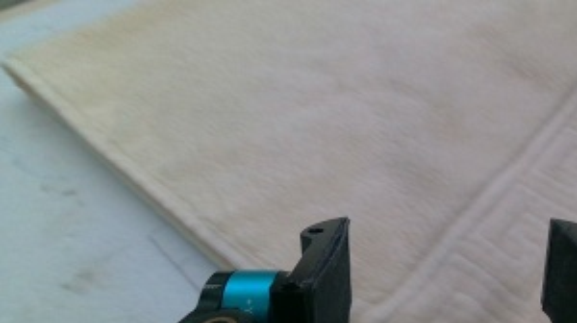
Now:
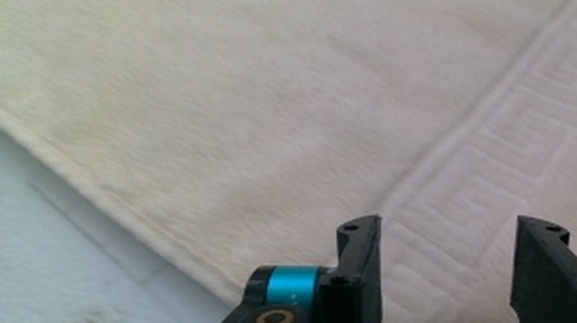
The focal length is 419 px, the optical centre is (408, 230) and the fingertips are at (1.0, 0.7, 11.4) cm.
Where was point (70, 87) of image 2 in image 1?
[173, 134]
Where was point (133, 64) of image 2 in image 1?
[226, 114]
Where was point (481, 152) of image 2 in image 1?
[532, 192]
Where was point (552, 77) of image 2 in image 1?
out of view
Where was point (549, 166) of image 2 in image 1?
out of view
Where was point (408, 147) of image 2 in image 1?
[465, 184]
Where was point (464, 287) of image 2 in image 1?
[517, 317]
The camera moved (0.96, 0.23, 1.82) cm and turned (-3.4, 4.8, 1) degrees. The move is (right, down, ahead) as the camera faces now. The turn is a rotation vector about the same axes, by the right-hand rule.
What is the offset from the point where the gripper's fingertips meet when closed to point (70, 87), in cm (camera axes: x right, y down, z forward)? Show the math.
Match in image 1: (173, 134)
Lens distortion: small
Without the rotation = (173, 134) rotated by (3.4, -4.8, -1) degrees = (118, 106)
Shift in x = 118 - 70 = 48 px
Pixels from centre = 118 - 408 = -290 px
Depth = (focal length · move right - pixels from centre · move ahead) / shift = (419 · 0.96 - (-290) · 1.82) / 48 = (402.24 - (-527.8)) / 48 = 930.04 / 48 = 19.4 cm
Right of the camera ≈ -15.8 cm
Down from the camera ≈ -6.7 cm
From the fingertips = (right, down, depth) - fingertips = (-15.8, -6.7, 19.4) - (1.0, 0.7, 11.4) = (-16.8, -7.4, 8.0) cm
Between the fingers? no
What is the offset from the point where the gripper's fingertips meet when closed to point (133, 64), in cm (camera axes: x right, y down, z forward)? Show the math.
Match in image 1: (226, 114)
Lens distortion: small
Without the rotation = (226, 114) rotated by (3.4, -4.8, -1) degrees = (176, 85)
Shift in x = 176 - 133 = 43 px
Pixels from centre = 176 - 408 = -232 px
Depth = (focal length · move right - pixels from centre · move ahead) / shift = (419 · 0.96 - (-232) · 1.82) / 43 = (402.24 - (-422.24)) / 43 = 824.48 / 43 = 19.2 cm
Right of the camera = (x - centre x) · depth / focal length = (133 - 408) · 19.2 / 419 = -12.6 cm
Down from the camera = (y - centre y) · depth / focal length = (64 - 230) · 19.2 / 419 = -7.6 cm
From the fingertips = (right, down, depth) - fingertips = (-12.6, -7.6, 19.2) - (1.0, 0.7, 11.4) = (-13.6, -8.3, 7.8) cm
Between the fingers? no
